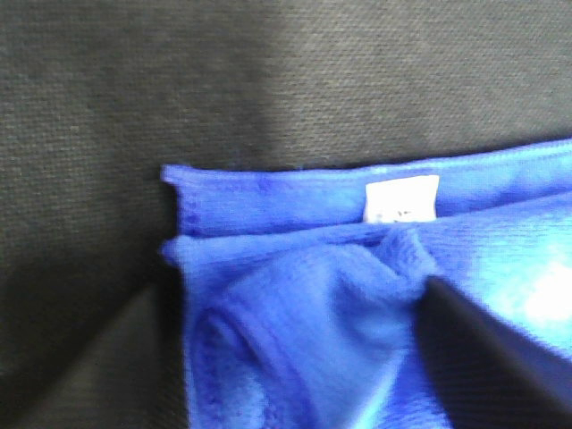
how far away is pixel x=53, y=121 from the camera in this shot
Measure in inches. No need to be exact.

Looks like 4 in.

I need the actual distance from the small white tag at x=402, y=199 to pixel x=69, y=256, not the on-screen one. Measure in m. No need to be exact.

Just about 0.09 m.

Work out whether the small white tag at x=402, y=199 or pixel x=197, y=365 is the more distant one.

The small white tag at x=402, y=199, it's more distant.

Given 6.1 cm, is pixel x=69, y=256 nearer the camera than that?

No.

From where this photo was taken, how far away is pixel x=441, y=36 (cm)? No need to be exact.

Looks like 13 cm.

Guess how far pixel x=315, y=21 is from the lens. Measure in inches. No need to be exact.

Somewhere near 5 in.

